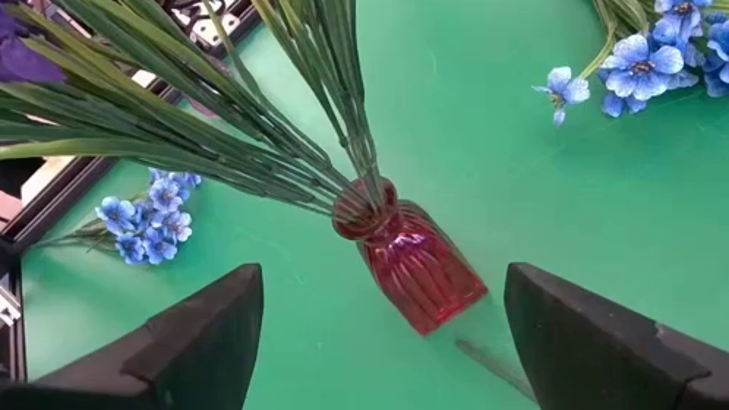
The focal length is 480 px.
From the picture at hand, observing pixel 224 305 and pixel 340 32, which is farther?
pixel 340 32

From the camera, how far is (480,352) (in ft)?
0.941

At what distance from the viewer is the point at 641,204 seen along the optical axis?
0.288 m

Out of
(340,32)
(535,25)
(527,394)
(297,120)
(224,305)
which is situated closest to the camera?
(224,305)

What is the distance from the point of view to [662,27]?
277 mm

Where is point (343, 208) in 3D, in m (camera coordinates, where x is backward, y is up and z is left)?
(-0.240, -0.002, 0.011)

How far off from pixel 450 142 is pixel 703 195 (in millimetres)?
170

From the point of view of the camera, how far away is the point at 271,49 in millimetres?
588

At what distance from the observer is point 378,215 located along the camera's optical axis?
24.3 cm

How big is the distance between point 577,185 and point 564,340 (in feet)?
0.822

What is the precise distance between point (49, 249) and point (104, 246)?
0.428 feet

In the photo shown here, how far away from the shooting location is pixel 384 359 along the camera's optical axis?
31.3cm

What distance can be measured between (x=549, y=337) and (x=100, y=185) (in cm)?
65.4

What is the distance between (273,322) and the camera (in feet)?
1.217

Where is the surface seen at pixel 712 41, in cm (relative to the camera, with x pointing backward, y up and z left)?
(-27.3, 9.2, -19.5)

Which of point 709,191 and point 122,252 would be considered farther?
point 122,252

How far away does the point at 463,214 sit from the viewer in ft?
1.123

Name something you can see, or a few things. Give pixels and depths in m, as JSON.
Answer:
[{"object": "red vase", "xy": [416, 267], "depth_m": 0.265}]
